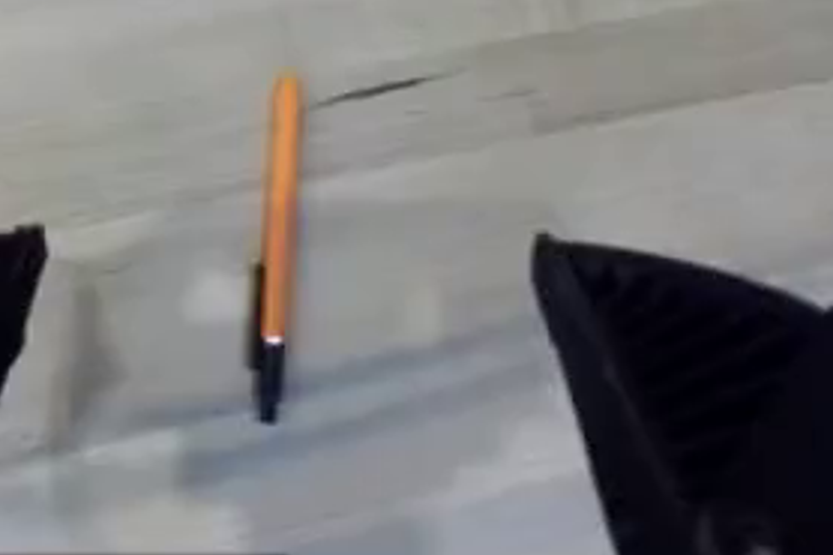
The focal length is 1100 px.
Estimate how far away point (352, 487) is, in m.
0.457
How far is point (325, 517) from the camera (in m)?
0.454
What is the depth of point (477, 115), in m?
0.488
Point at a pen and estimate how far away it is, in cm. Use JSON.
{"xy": [277, 244], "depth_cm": 45.6}
